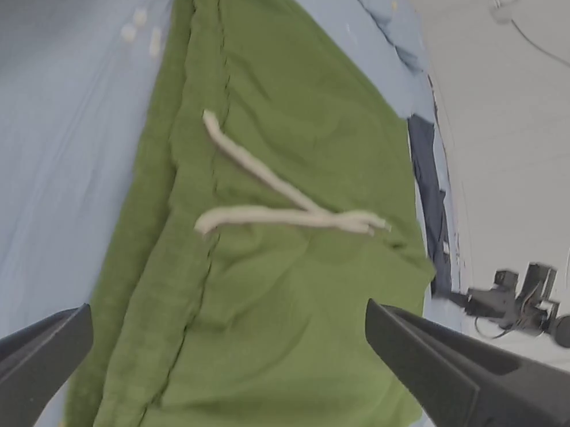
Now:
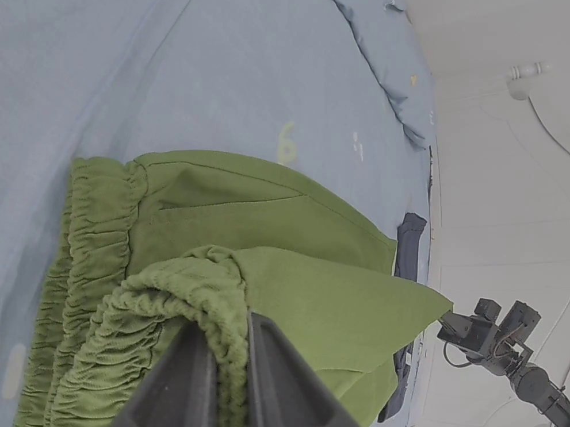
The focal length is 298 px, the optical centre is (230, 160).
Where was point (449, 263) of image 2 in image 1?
[469, 177]
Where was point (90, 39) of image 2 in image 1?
out of view
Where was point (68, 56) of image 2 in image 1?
out of view
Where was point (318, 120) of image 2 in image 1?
[313, 4]
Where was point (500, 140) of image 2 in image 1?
[493, 61]
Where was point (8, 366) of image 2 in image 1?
[147, 36]
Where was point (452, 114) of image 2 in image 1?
[445, 48]
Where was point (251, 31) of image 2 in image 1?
out of view
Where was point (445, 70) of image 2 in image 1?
[433, 14]
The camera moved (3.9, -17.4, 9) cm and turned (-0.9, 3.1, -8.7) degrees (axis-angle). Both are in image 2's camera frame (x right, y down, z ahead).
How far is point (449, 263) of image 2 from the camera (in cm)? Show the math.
Same point in image 1: (469, 177)
Lens distortion: too large to triangulate
Depth ≈ 81.6 cm
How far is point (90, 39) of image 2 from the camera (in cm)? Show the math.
Same point in image 1: out of view, so can't triangulate
Depth ≈ 13.5 cm
